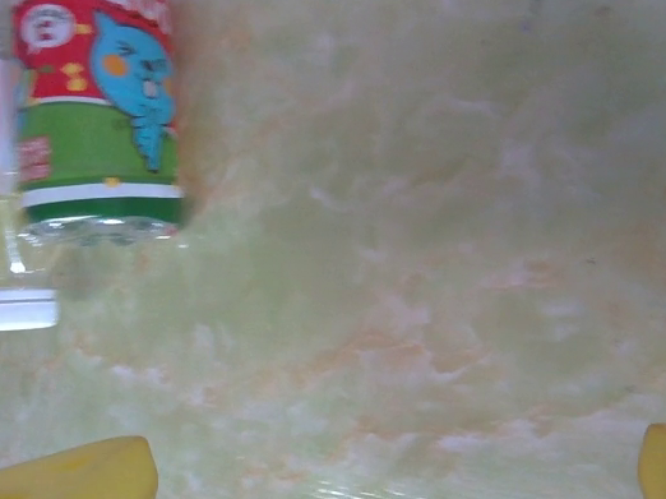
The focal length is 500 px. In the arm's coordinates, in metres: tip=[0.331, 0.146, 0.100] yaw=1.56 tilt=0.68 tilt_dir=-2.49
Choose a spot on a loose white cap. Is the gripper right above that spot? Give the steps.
Loose white cap: at (14, 310)
Where the gripper would land: (506, 383)
Gap right in the picture ≈ -0.214 m
Gap up in the picture ≈ 0.028 m
Picture right, in the arm's axes = (cos(yaw), sin(yaw)) = (cos(1.56), sin(1.56)) = (0.011, 1.000)
Picture up, in the arm's axes = (-sin(yaw), cos(yaw)) = (-1.000, 0.011)
Move = gap right · picture right + gap up · picture up = -0.214 · (0.011, 1.000) + 0.028 · (-1.000, 0.011) = (-0.030, -0.214) m
Goal = tip + move = (0.331, 0.146) + (-0.030, -0.214) = (0.301, -0.068) m
Distance to move = √((-0.030)² + (-0.214)²) = 0.216 m
Lined up (within 0.02 m)? 0.216 ≥ 0.02, so no
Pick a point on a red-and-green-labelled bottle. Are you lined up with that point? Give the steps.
Red-and-green-labelled bottle: at (96, 93)
Where the gripper would land: (506, 383)
Gap right in the picture ≈ -0.140 m
Gap up in the picture ≈ 0.111 m
Picture right, in the arm's axes = (cos(yaw), sin(yaw)) = (cos(1.56), sin(1.56)) = (0.011, 1.000)
Picture up, in the arm's axes = (-sin(yaw), cos(yaw)) = (-1.000, 0.011)
Move = gap right · picture right + gap up · picture up = -0.140 · (0.011, 1.000) + 0.111 · (-1.000, 0.011) = (-0.113, -0.139) m
Goal = tip + move = (0.331, 0.146) + (-0.113, -0.139) = (0.218, 0.007) m
Distance to move = √((-0.113)² + (-0.139)²) = 0.179 m
Lined up (within 0.02 m)? 0.179 ≥ 0.02, so no
